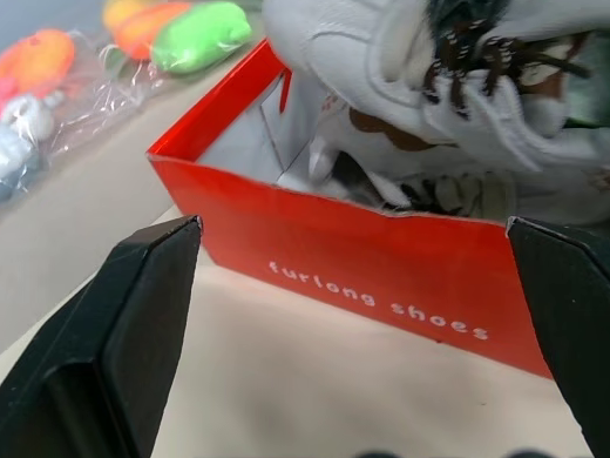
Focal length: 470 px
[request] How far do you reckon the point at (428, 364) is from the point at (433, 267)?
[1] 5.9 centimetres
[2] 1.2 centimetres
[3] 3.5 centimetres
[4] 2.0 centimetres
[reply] 1
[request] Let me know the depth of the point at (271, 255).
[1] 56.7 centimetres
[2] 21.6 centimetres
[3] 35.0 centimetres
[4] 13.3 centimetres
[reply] 2
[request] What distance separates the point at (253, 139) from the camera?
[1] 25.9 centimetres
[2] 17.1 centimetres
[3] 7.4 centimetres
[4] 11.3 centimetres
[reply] 1
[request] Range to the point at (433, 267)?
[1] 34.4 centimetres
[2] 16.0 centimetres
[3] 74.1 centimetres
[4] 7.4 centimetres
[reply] 2
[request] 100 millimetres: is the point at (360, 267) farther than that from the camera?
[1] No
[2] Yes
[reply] 2
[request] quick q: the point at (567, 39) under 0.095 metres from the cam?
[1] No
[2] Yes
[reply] 1
